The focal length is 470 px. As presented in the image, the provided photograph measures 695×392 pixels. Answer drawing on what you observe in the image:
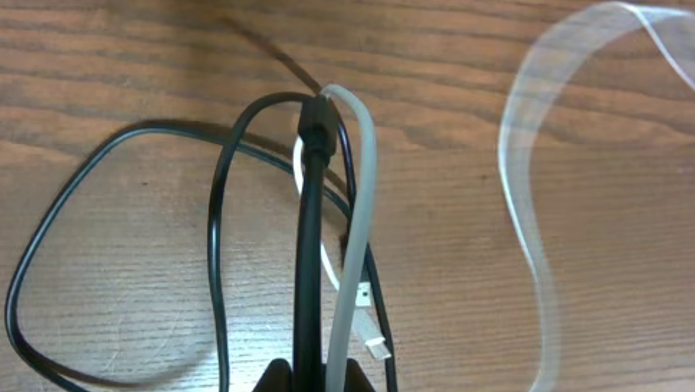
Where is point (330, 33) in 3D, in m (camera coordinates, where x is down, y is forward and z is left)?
(-0.083, 0.245, 0.010)

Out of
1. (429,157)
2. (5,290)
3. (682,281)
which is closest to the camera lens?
(5,290)

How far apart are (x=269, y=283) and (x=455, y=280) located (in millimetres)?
109

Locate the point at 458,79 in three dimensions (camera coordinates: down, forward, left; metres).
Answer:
(-0.064, 0.267, -0.061)

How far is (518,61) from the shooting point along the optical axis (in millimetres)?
277

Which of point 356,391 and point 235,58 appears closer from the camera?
point 356,391

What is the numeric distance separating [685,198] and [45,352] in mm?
390

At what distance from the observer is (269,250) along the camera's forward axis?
24.4 cm

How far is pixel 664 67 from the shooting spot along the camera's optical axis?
305mm

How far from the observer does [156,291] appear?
0.752 feet

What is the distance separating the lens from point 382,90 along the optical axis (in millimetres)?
255

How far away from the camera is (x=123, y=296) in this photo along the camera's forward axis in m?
0.225

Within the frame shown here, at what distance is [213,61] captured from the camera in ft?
0.755

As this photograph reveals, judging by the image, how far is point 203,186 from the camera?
0.233m

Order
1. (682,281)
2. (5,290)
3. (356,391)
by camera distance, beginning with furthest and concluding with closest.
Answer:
(682,281), (5,290), (356,391)

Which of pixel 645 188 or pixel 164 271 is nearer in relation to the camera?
pixel 164 271

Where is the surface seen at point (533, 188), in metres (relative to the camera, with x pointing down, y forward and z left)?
(-0.004, 0.286, -0.109)

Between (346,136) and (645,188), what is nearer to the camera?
(346,136)

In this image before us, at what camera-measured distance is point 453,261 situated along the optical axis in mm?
275

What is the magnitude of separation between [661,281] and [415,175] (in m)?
0.190

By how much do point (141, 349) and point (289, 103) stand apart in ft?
0.485

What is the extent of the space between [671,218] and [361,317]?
21.6cm

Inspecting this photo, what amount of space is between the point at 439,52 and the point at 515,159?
7.6cm
